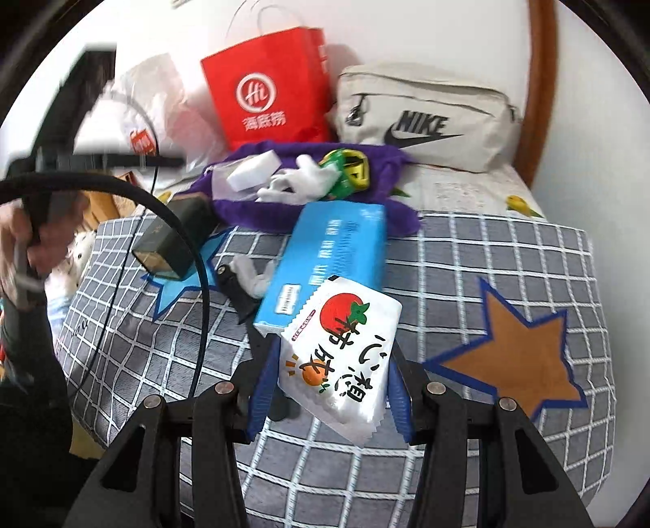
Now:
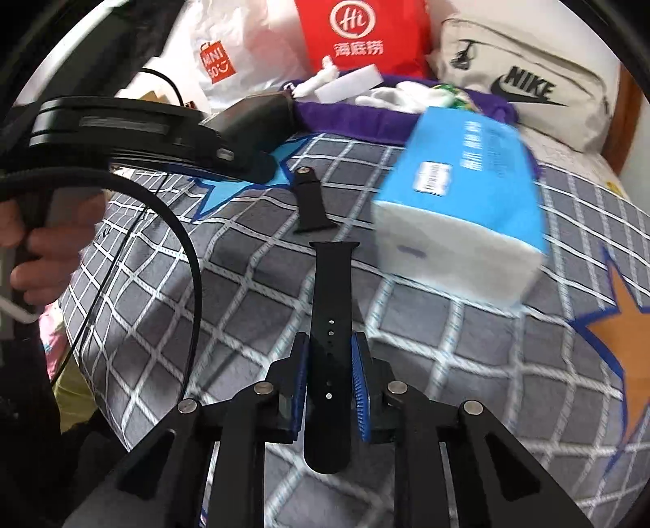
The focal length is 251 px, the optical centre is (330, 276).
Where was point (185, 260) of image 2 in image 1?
[157, 354]
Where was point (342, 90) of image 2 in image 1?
[248, 178]
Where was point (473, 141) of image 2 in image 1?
[326, 249]
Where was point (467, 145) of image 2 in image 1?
[320, 256]
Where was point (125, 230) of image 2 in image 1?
[101, 324]
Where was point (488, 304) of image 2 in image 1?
hidden
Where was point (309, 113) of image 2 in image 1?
[223, 210]
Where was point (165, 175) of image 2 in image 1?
[121, 269]
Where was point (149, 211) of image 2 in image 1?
[117, 308]
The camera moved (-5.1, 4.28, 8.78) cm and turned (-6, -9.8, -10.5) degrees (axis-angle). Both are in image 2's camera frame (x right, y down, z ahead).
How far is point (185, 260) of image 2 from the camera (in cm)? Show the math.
Same point in image 1: (157, 354)
Lens distortion: too large to triangulate
Depth ≈ 18.5 cm
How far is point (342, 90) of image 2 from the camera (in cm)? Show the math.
Same point in image 1: (248, 178)
Lens distortion: too large to triangulate
Depth ≈ 26.1 cm
